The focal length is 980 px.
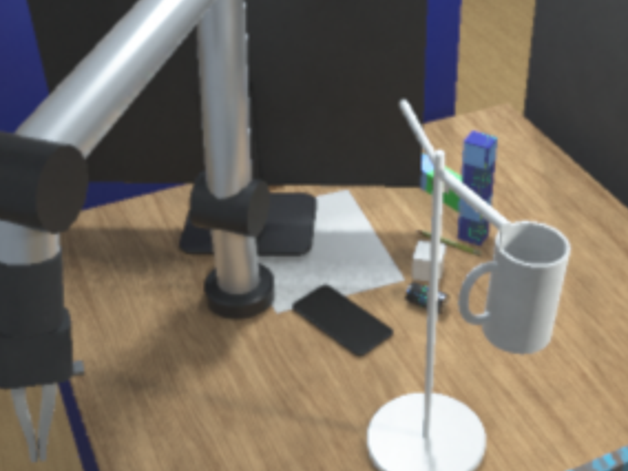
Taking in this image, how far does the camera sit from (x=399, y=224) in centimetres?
168.3

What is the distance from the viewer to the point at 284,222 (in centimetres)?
168.2

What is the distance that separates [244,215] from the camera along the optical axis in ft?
4.558

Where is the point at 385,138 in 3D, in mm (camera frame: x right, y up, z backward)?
(115, 155, -1562)

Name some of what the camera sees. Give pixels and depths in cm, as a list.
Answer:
- box (478, 182): 155.3 cm
- mug (520, 288): 92.2 cm
- phone (343, 319): 148.8 cm
- monitor (299, 89): 152.0 cm

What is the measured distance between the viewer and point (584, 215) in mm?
1682

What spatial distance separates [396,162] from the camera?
1588 millimetres

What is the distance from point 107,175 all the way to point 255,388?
47.5 cm

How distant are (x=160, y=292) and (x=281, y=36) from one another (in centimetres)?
44.2

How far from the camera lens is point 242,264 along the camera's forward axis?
4.825ft

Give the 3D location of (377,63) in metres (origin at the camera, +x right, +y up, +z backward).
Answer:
(0.096, 0.260, -1.480)

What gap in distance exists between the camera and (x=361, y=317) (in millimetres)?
1490

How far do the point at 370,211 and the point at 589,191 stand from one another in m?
0.400

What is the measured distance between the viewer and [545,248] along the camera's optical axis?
3.173ft

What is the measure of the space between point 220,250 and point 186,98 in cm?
25.7
